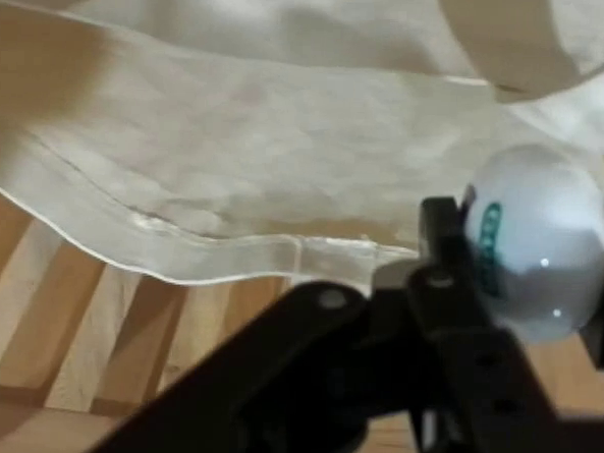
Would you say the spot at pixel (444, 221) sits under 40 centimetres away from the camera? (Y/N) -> Y
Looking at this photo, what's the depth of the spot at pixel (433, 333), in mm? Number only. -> 104
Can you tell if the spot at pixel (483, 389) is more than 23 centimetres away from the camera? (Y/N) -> N
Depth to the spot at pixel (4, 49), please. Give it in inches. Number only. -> 13
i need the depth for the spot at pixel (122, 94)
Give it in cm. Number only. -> 34
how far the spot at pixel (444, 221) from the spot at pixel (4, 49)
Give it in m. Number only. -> 0.24
